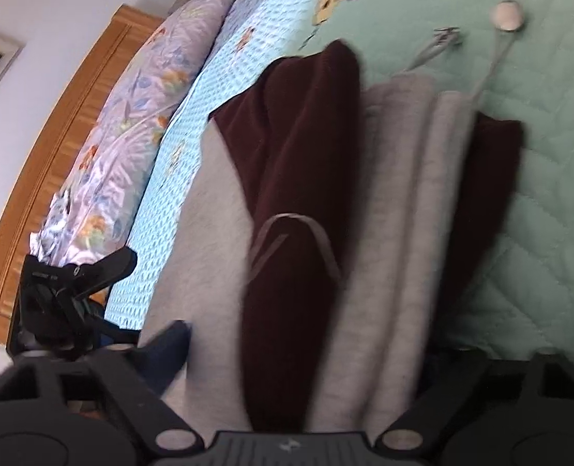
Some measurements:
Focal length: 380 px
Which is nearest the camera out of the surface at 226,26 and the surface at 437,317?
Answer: The surface at 437,317
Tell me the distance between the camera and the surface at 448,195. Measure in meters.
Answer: 0.12 metres
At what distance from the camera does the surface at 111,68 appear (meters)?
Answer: 1.63 metres
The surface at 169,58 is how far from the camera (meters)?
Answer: 1.23 metres
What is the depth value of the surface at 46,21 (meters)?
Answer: 1.59 metres
